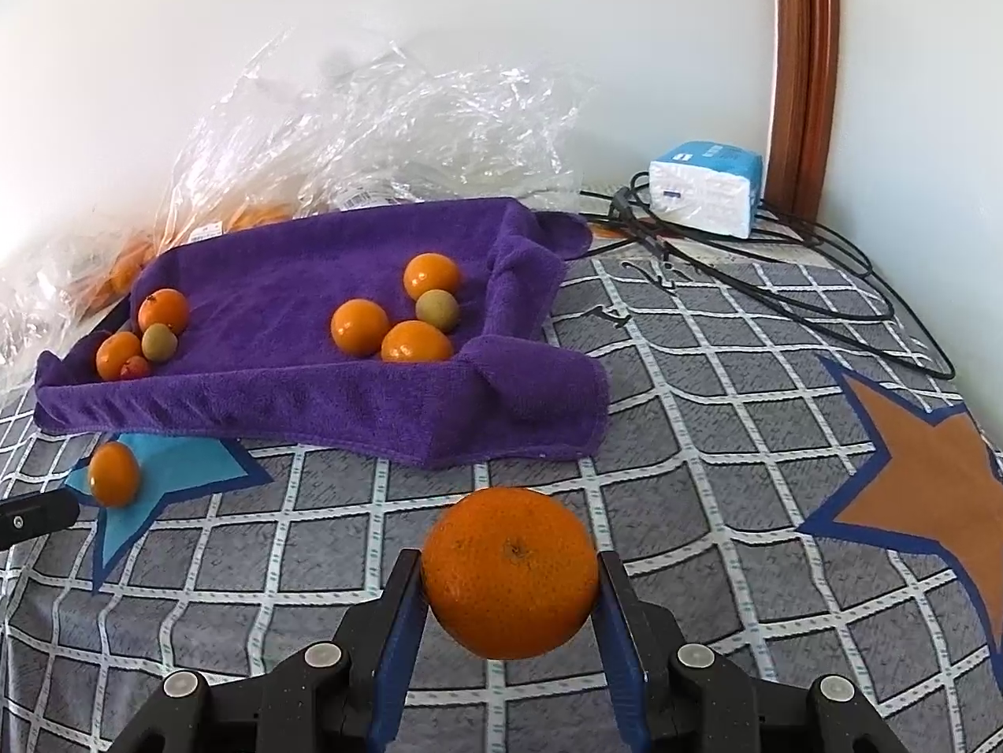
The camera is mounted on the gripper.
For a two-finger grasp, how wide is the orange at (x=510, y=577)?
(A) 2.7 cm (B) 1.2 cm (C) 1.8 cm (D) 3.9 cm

D

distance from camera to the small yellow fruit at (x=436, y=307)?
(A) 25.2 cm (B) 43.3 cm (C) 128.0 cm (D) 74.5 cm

A

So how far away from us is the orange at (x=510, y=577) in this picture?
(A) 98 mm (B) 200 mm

A

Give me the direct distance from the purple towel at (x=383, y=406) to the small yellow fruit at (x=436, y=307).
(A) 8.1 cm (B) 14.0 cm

A

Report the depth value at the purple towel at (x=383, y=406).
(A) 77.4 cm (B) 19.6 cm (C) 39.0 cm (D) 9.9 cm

B

